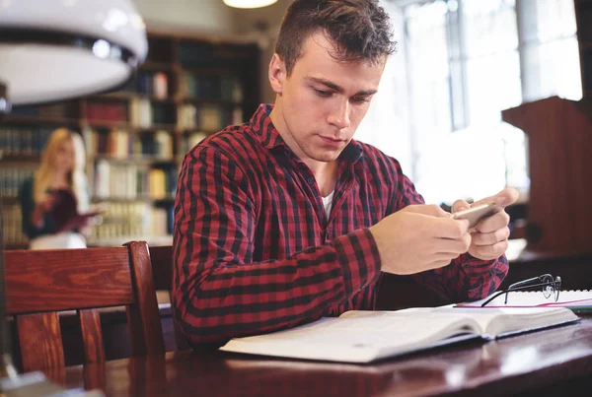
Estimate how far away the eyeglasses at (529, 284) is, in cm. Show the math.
Opposite edges: (480, 304), (558, 297)
True size ≈ 13.8 cm
Size in pixels = √((558 - 480)² + (304 - 297)²) = 78 px
Focal length ≈ 670 px
Distance = focal length · true size / size in pixels = 670 · 13.8 / 78 = 118.5 cm
